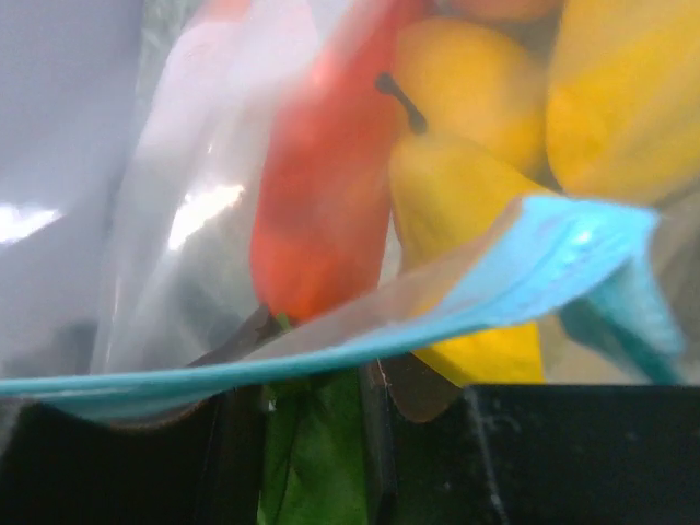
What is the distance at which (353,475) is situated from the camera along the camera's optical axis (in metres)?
0.11

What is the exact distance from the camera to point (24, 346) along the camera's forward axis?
1.898 feet

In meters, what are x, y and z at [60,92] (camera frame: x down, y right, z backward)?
(-0.174, -0.296, -0.473)

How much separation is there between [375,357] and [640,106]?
0.13 m

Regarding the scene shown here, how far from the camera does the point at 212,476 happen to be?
66mm

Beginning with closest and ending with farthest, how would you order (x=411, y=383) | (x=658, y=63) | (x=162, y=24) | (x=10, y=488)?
1. (x=10, y=488)
2. (x=411, y=383)
3. (x=658, y=63)
4. (x=162, y=24)

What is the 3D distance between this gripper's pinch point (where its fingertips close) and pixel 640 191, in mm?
122

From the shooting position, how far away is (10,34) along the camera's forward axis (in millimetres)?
424

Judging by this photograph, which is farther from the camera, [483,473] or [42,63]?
[42,63]

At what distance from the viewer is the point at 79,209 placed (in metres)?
0.55

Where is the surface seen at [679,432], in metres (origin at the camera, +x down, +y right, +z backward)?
(0.012, 0.023, -0.033)

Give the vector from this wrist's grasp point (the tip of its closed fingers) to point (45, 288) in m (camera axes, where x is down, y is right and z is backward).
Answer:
(0.013, -0.360, -0.412)

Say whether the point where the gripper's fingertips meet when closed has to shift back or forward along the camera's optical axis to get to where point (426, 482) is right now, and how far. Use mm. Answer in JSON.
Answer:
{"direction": "back", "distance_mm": 101}

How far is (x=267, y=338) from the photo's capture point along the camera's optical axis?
0.383 ft

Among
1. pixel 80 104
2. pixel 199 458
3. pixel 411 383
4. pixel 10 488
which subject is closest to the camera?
pixel 10 488

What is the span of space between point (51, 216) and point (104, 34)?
0.21 metres

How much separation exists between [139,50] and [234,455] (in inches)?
20.42

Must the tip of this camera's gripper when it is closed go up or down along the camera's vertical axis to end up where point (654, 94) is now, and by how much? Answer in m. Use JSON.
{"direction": "up", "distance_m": 0.073}

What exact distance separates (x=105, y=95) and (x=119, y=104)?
1.7 cm

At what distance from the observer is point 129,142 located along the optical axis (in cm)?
53.2

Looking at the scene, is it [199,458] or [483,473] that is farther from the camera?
[199,458]

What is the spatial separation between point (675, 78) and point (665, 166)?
0.03 meters

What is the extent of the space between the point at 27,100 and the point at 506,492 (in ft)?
1.86

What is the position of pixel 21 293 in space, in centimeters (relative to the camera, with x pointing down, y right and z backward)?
(3.7, -38.8, -54.5)

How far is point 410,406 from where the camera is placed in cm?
7.4

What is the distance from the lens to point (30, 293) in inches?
21.73

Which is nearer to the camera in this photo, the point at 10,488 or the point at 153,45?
the point at 10,488
